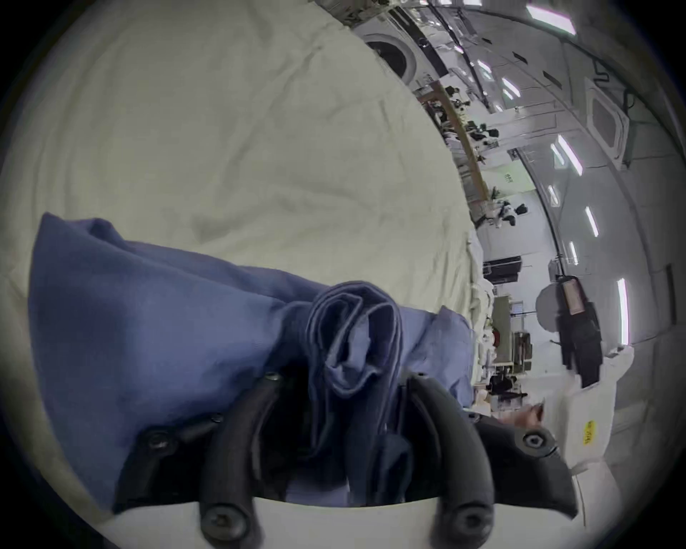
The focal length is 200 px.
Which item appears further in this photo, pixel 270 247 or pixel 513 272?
pixel 513 272

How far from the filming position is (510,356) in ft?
7.913

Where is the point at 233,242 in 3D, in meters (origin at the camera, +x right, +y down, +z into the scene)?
(-0.057, -0.017, 0.095)

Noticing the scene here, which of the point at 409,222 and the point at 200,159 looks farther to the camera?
the point at 409,222

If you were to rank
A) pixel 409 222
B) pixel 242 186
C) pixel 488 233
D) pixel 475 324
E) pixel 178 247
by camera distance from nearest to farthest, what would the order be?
pixel 178 247
pixel 242 186
pixel 409 222
pixel 475 324
pixel 488 233

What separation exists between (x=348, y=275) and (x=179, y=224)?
0.393 ft

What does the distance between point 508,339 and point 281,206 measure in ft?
12.397

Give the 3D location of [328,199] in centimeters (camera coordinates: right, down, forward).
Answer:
(-1.1, -5.8, 15.0)

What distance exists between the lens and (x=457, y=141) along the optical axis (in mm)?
3163

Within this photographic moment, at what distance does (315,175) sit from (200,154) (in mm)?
84

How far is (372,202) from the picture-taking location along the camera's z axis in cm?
19.7

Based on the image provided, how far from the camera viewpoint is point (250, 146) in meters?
0.103

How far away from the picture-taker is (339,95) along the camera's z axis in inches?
7.08

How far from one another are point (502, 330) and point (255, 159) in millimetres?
3785

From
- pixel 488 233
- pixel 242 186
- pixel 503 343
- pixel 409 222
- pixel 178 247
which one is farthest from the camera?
pixel 488 233

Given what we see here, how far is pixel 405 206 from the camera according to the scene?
0.840 feet

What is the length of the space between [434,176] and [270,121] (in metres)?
0.423

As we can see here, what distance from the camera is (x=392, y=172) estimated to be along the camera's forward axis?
24.3 centimetres

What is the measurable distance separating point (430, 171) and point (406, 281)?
1.042 ft

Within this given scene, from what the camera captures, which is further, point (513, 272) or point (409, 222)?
point (513, 272)

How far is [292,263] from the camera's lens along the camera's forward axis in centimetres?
12.3

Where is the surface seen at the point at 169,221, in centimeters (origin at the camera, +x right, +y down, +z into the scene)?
(-8.1, -2.5, 7.0)

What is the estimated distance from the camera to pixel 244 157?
0.327ft
